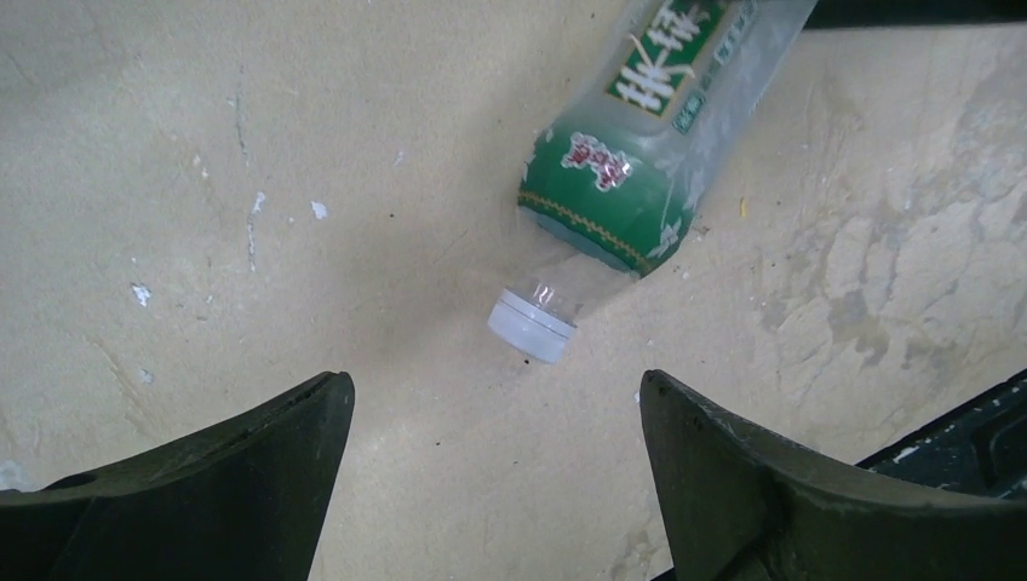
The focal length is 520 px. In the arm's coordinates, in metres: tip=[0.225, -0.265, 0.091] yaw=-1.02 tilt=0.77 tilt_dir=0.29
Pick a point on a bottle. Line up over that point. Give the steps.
Bottle: pixel (629, 154)
Where the gripper would land: (459, 333)
Offset right in the picture ≈ 0.045 m
Offset up in the picture ≈ 0.065 m
Picture right, in the arm's axes = (cos(yaw), sin(yaw)) = (cos(-1.02), sin(-1.02)) = (0.523, -0.852)
Picture up, in the arm's axes = (-sin(yaw), cos(yaw)) = (0.852, 0.523)
Move = offset right * picture right + offset up * picture up = 0.045 * (0.523, -0.852) + 0.065 * (0.852, 0.523) = (0.079, -0.004) m
Target = tip + move = (0.225, -0.265) + (0.079, -0.004) = (0.304, -0.269) m
Distance to move = sqrt(0.079^2 + (-0.004)^2) = 0.079 m
Already lined up (within 0.02 m)? 0.079 >= 0.02, so no
